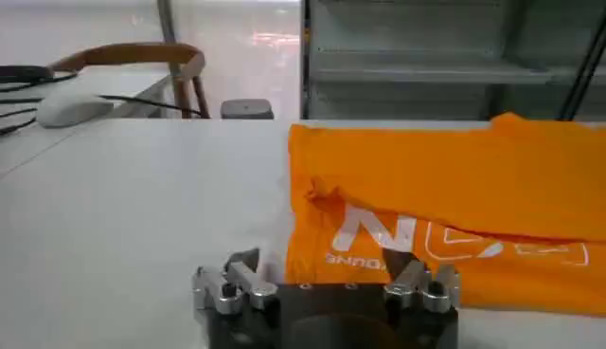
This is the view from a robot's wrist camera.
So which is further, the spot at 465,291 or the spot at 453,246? spot at 453,246
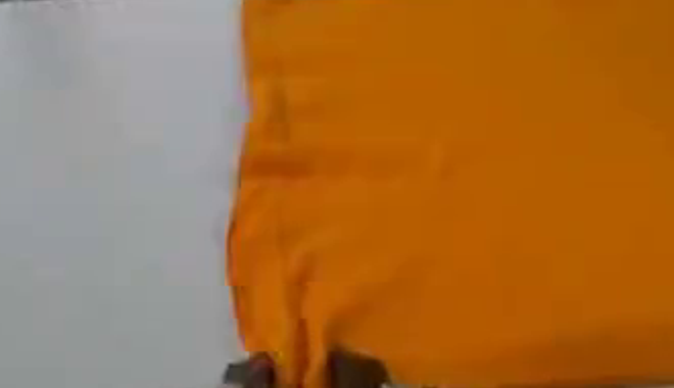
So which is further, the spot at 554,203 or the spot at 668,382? spot at 554,203
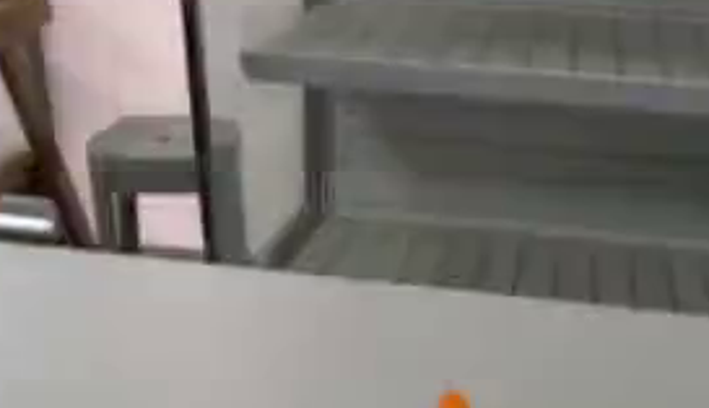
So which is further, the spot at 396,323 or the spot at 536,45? spot at 536,45
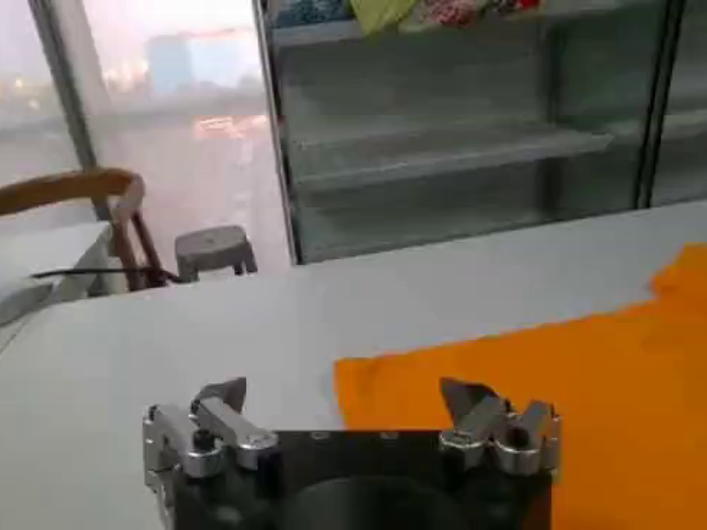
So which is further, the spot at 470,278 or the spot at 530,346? spot at 470,278
